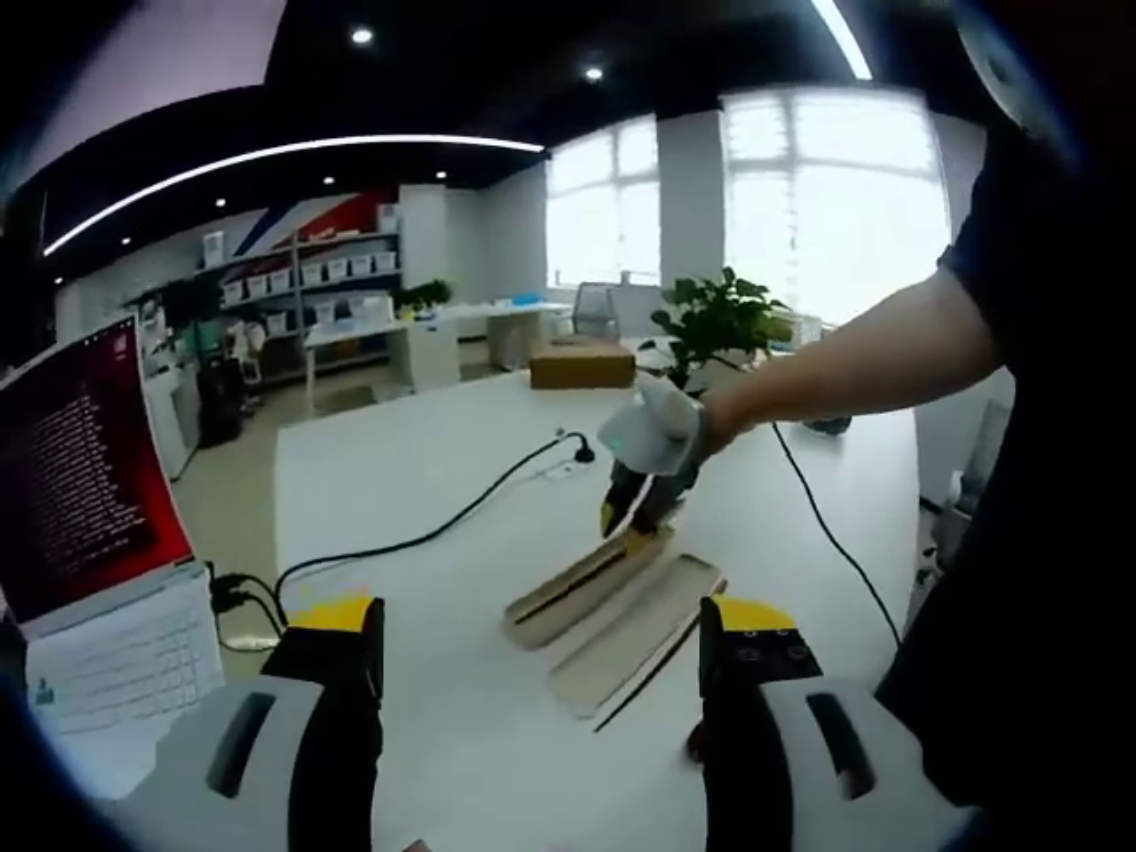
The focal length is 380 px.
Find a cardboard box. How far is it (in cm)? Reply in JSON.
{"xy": [577, 362], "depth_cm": 103.7}
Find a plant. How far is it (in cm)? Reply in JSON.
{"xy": [723, 315], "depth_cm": 99.1}
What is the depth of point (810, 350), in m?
0.26
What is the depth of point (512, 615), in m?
0.34
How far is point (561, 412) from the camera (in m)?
0.89
